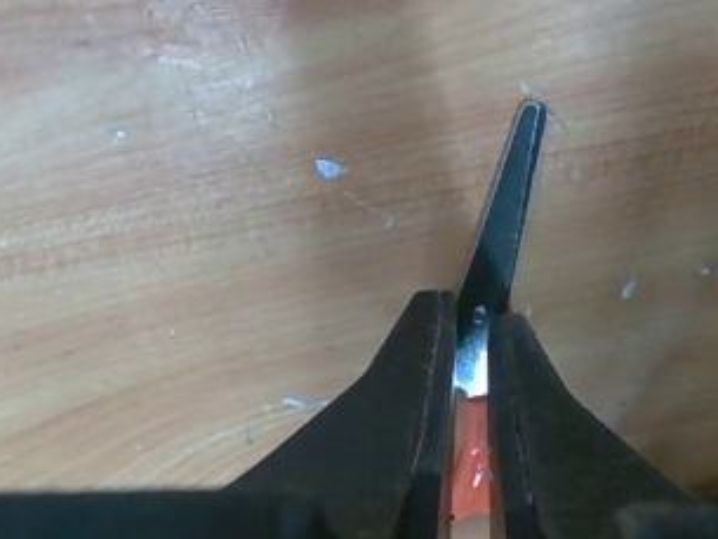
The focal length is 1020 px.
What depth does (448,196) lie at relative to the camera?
0.14 meters

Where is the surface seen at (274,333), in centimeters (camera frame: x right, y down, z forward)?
(-1.2, 0.9, 15.5)

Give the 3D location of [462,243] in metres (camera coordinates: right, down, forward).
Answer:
(0.015, -0.004, 0.146)

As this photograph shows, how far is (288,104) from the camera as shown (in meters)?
0.14

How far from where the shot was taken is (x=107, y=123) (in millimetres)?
141

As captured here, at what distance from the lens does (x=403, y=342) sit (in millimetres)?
124

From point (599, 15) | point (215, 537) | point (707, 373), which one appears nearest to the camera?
point (215, 537)

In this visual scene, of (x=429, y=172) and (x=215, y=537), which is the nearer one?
(x=215, y=537)

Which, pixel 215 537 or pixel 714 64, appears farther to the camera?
pixel 714 64

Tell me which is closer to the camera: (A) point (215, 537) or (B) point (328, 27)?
(A) point (215, 537)

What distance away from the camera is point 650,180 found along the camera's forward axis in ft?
0.46

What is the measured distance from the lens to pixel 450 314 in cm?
14.1

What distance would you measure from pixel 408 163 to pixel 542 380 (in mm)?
43

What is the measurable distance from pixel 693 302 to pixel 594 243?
0.02 m

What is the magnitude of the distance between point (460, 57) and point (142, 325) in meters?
0.06

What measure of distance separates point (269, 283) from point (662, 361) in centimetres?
6.1

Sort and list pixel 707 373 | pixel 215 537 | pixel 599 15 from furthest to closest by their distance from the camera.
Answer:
pixel 707 373 → pixel 599 15 → pixel 215 537

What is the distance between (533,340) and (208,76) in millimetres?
55

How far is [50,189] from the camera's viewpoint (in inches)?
5.74

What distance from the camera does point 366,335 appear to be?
0.15 meters

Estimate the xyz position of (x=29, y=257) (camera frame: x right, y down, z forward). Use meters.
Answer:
(-0.046, -0.002, 0.151)

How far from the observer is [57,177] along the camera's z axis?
14.5 cm

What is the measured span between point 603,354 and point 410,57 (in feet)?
0.18
